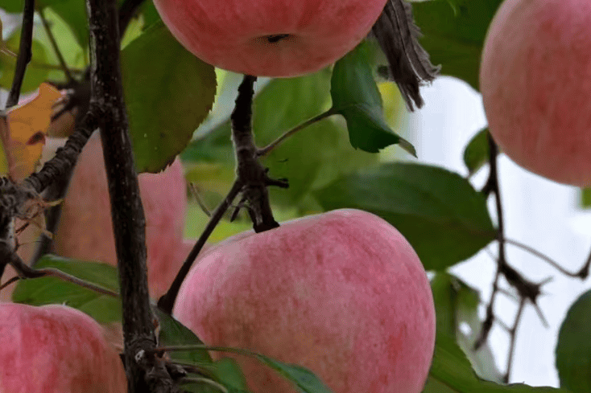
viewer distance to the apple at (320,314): 25.3 in
